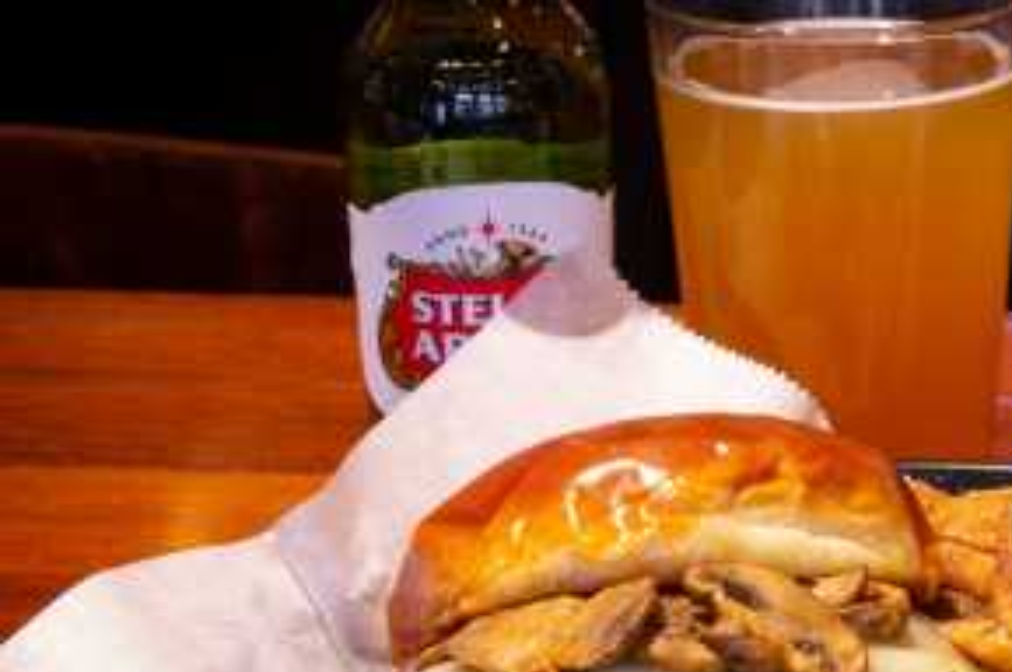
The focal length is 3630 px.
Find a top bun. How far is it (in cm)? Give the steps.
Location: (656, 516)
Endpoints: (411, 551), (901, 488)
Size in pixels = √((901 − 411)² + (551 − 488)²) = 494 px
Actual size ≈ 10.1 cm
Distance = focal length × actual size / size in pixels = 3630 × 10.1 / 494 = 74.2 cm
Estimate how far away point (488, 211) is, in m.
0.942
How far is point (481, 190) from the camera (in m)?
0.941
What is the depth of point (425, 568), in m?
0.752
